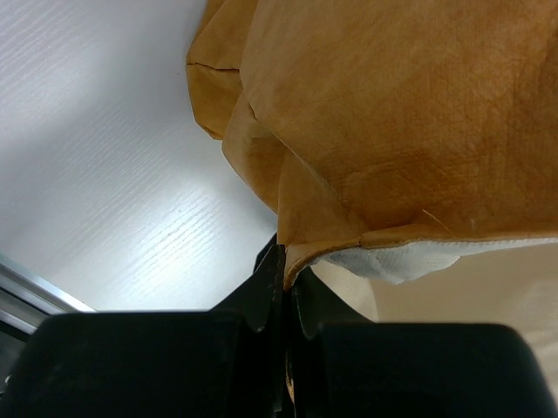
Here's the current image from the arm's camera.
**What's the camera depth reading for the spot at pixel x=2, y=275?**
By my estimate, the spot at pixel x=2, y=275 is 27.2 centimetres from the camera.

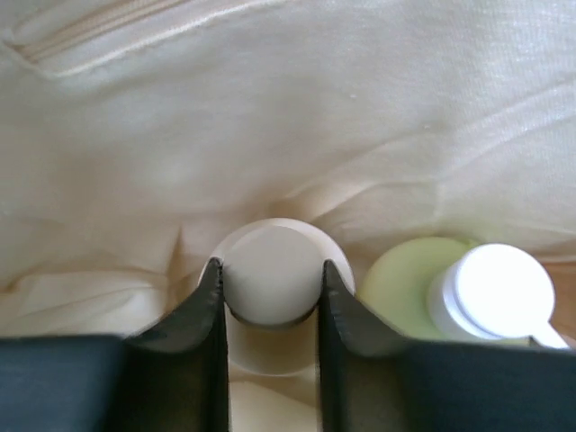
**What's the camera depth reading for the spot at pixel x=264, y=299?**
By my estimate, the spot at pixel x=264, y=299 is 12.3 centimetres from the camera.

